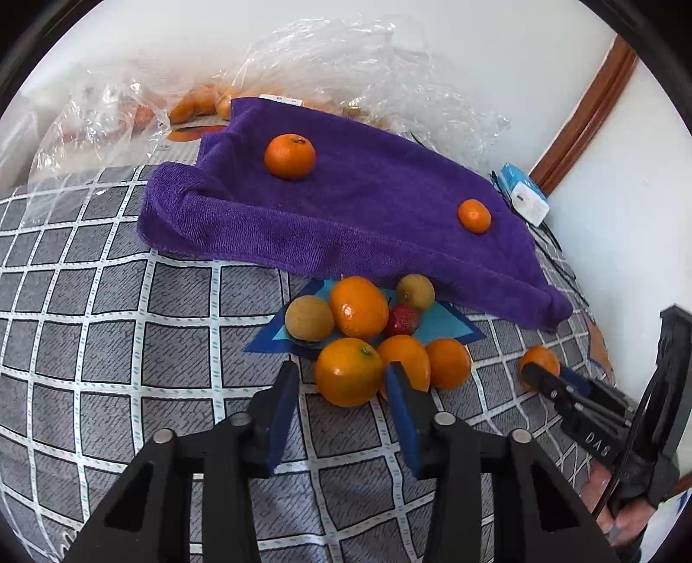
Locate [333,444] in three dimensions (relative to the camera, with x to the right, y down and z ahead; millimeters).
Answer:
(-4, 69, 116)

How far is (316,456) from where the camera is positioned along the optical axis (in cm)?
10.9

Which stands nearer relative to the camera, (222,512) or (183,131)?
(222,512)

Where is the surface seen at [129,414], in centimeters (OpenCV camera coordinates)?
(-9.9, 5.3, 8.7)

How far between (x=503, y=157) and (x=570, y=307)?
1.432 feet

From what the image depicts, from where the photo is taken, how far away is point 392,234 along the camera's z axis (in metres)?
0.211

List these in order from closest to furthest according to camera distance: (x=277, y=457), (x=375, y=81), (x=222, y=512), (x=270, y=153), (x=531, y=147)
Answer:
(x=222, y=512) → (x=277, y=457) → (x=270, y=153) → (x=375, y=81) → (x=531, y=147)

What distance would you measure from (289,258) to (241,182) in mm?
81

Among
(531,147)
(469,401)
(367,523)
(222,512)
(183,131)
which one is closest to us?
(222,512)

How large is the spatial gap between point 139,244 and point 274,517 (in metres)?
0.169

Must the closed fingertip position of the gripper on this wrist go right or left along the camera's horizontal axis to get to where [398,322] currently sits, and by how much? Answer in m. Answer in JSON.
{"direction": "right", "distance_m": 0.033}

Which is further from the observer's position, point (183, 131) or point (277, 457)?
point (183, 131)

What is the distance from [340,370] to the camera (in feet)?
0.373

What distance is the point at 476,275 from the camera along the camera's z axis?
17.6cm

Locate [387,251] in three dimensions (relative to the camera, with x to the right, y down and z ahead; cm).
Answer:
(2.8, -2.9, 15.6)

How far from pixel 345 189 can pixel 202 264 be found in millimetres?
142

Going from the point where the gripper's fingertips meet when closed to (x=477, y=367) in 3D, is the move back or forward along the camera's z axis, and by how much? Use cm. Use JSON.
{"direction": "forward", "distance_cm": 4.4}

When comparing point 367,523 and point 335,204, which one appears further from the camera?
point 335,204

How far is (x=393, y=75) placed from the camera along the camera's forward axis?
282 millimetres

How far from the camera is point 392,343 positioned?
0.135 m

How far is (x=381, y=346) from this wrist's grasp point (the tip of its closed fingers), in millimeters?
25

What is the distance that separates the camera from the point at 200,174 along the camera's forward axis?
0.127 metres

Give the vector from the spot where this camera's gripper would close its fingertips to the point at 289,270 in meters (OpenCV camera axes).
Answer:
(-0.031, -0.053, 0.029)

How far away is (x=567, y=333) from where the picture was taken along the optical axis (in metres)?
0.242

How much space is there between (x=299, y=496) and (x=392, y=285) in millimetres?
137

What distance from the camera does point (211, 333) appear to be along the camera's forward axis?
126 millimetres

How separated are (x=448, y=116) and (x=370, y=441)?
43.8cm
